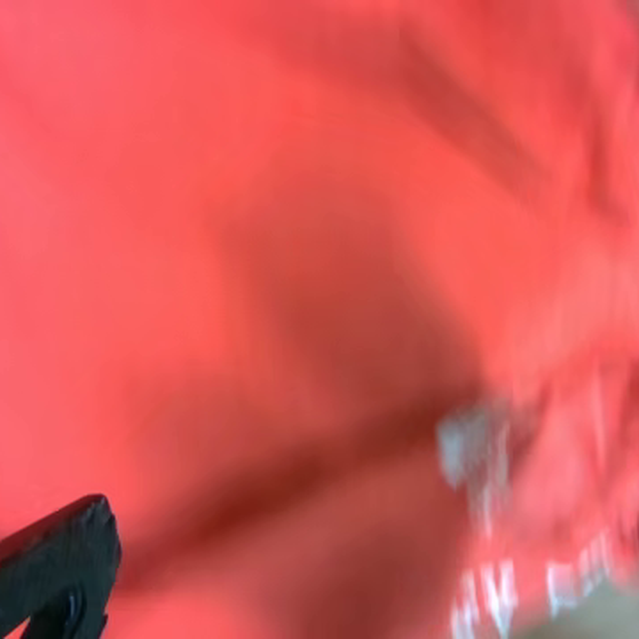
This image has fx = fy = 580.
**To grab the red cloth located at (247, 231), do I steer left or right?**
The answer is left.

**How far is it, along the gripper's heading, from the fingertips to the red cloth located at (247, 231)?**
0.141m.

